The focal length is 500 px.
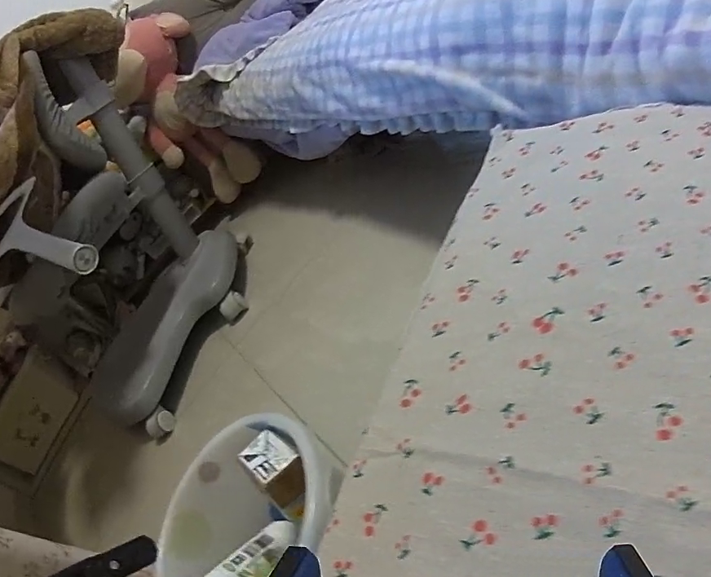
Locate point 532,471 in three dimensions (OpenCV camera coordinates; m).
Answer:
(0.078, 0.080, 0.203)

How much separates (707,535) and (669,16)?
1.273 ft

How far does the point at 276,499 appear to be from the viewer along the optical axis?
0.329 metres

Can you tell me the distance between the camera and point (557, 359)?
23.5 cm

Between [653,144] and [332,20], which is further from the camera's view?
[332,20]

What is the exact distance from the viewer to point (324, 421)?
777 millimetres

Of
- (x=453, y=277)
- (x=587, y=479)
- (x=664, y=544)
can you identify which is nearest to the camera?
(x=664, y=544)

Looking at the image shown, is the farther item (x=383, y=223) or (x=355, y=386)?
(x=383, y=223)

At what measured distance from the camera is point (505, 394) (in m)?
0.240

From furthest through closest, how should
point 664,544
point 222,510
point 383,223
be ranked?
point 383,223 > point 222,510 > point 664,544

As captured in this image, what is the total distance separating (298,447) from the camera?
0.320 m

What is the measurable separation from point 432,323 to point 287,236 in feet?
3.360

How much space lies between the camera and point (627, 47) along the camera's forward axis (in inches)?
14.21

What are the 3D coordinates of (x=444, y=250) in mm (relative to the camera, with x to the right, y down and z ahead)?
(65, -29, 371)

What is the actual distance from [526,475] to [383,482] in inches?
3.36

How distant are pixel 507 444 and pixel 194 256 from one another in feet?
3.916

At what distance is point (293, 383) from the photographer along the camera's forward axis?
0.884m

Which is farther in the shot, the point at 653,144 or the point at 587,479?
the point at 653,144

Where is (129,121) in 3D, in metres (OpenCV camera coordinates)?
(-0.726, -0.566, 1.434)

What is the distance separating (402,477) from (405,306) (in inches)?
23.63

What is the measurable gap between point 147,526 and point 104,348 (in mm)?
862

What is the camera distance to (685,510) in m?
0.150

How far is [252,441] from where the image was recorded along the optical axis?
0.384m
